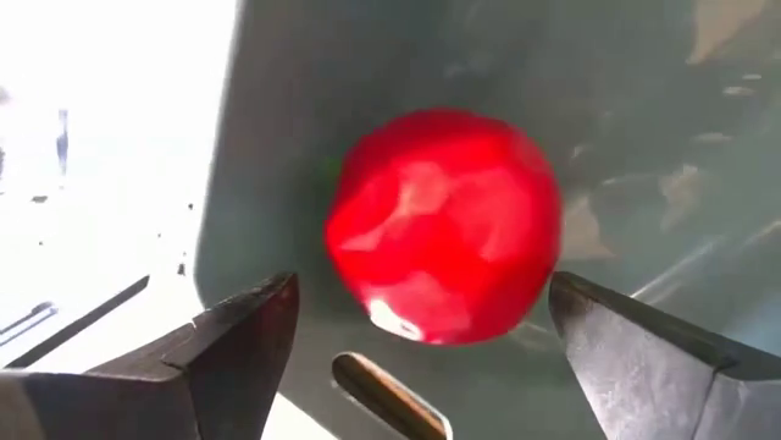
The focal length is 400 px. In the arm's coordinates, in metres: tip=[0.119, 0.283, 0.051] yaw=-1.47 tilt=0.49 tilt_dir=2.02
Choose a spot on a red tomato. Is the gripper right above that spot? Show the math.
Red tomato: pixel (442, 259)
Where the gripper would land: (429, 292)
Offset right in the image ≈ 0.006 m
Offset up in the image ≈ 0.019 m
Image right, in the arm's axes = (cos(yaw), sin(yaw)) = (cos(-1.47), sin(-1.47)) = (0.101, -0.995)
Image up, in the arm's axes = (-sin(yaw), cos(yaw)) = (0.995, 0.101)
Move = offset right · image right + offset up · image up = 0.006 · (0.101, -0.995) + 0.019 · (0.995, 0.101) = (0.020, -0.004) m
New position = tip + move = (0.119, 0.283) + (0.020, -0.004) = (0.139, 0.279) m
Length of the move = √(0.020² + (-0.004)²) = 0.02040 m
Lined up (within 0.02 m)? 0.02040 ≥ 0.02, so no
